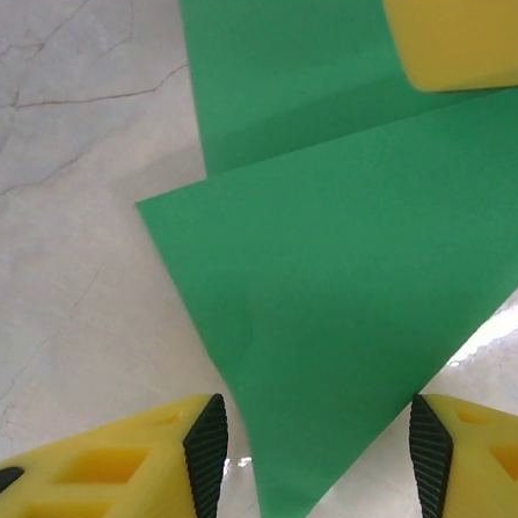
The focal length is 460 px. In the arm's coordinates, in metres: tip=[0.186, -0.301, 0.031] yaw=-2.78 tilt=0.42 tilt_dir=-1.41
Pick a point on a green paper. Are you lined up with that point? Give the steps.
Green paper: pixel (336, 267)
Going straight down, the gripper lands at: (311, 394)
Offset right in the image ~ 0.006 m
Offset up in the image ~ 0.030 m
Image right, in the arm's axes = (cos(yaw), sin(yaw)) = (cos(-2.78), sin(-2.78)) = (-0.935, -0.354)
Image up, in the arm's axes = (-sin(yaw), cos(yaw)) = (0.354, -0.935)
Move = offset right * image right + offset up * image up = 0.006 * (-0.935, -0.354) + 0.030 * (0.354, -0.935) = (0.005, -0.030) m
Goal = tip + move = (0.186, -0.301) + (0.005, -0.030) = (0.191, -0.331) m
Length of the move = sqrt(0.005**2 + (-0.030)**2) = 0.030 m
Lined up (within 0.02 m)? 0.030 >= 0.02, so no
